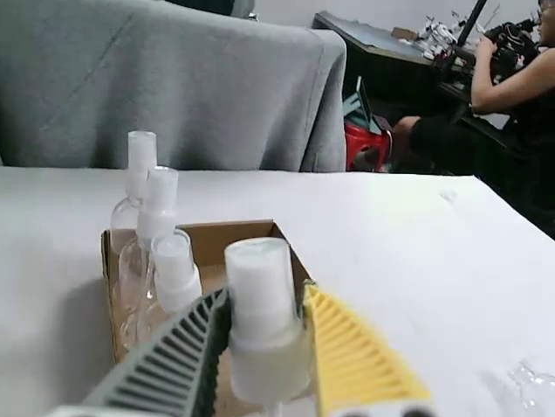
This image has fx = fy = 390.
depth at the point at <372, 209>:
21.1 inches
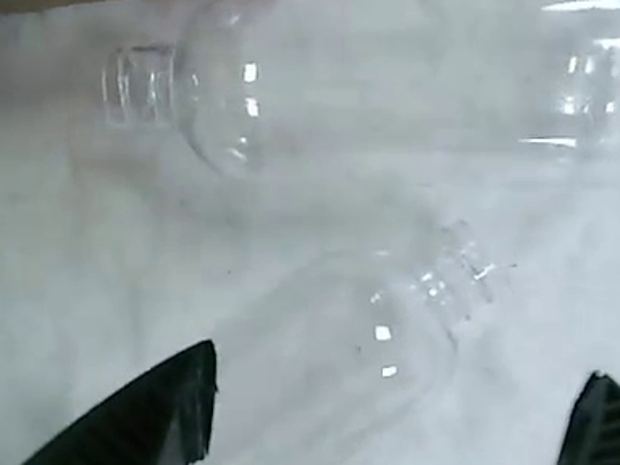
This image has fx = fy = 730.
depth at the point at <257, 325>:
7.4 inches
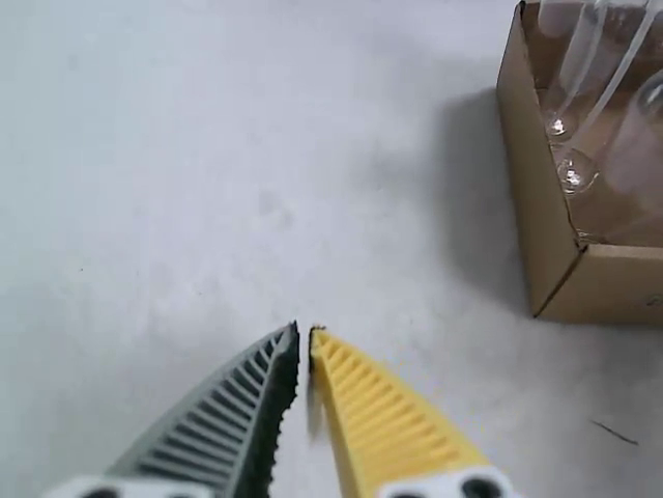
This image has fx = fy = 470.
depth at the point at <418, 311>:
7.8 inches
